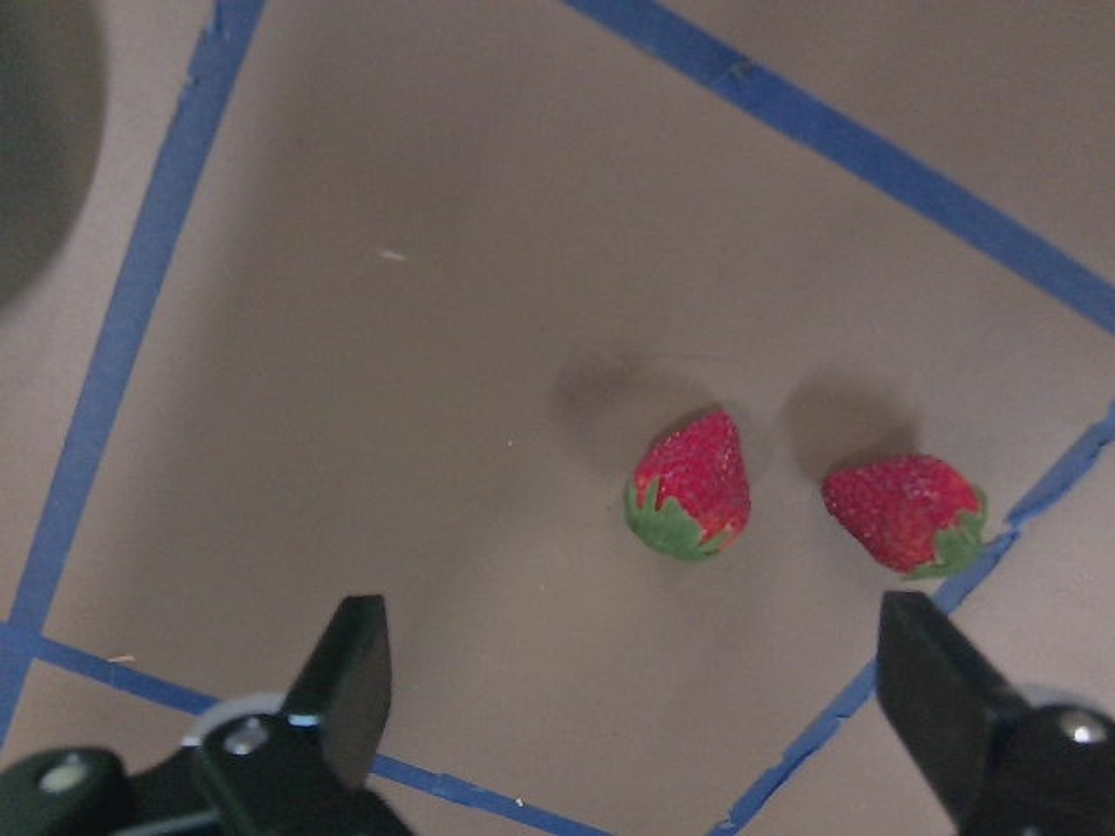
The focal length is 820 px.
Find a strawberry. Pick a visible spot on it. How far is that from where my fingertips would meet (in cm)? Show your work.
Where the fingertips would meet: at (630, 613), depth ≈ 15.9 cm
Strawberry: at (687, 488), depth ≈ 19.4 cm
Ahead = object depth - fingertip depth = 19.4 - 15.9 = 3.5 cm
Right of the fingertips ≈ 1.6 cm
Down from the fingertips ≈ -2.1 cm
Distance = √(ahead² + right² + down²) = √(3.5² + 1.6² + (-2.1)²) = 4.4 cm
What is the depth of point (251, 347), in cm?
20.2
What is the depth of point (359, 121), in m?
0.179
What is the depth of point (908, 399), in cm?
21.3
